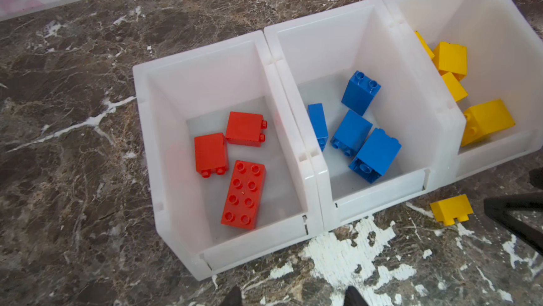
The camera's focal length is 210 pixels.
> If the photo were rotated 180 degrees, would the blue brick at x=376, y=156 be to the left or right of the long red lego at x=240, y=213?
Left
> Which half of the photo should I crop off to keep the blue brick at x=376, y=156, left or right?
Left
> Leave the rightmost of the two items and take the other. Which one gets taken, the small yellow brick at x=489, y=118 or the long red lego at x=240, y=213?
The long red lego
